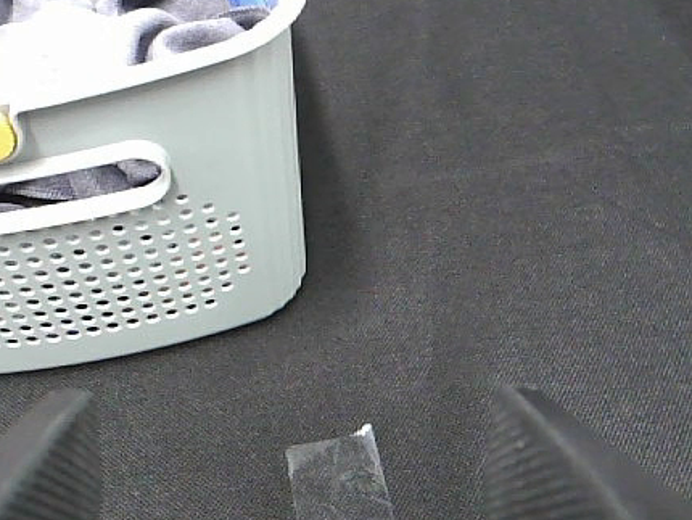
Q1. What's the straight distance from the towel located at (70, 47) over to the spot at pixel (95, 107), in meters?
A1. The straight-line distance between the towel located at (70, 47) and the spot at pixel (95, 107) is 0.150 m.

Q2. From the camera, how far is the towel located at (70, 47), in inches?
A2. The distance between the lens and the towel located at (70, 47) is 16.2 in.

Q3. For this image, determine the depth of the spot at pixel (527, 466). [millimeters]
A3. The distance between the lens and the spot at pixel (527, 466) is 107 mm.

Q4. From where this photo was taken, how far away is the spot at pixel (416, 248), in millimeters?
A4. The spot at pixel (416, 248) sits 467 mm from the camera.

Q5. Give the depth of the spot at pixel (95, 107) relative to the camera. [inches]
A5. The spot at pixel (95, 107) has a depth from the camera of 11.2 in.

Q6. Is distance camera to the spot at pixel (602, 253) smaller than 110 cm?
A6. Yes

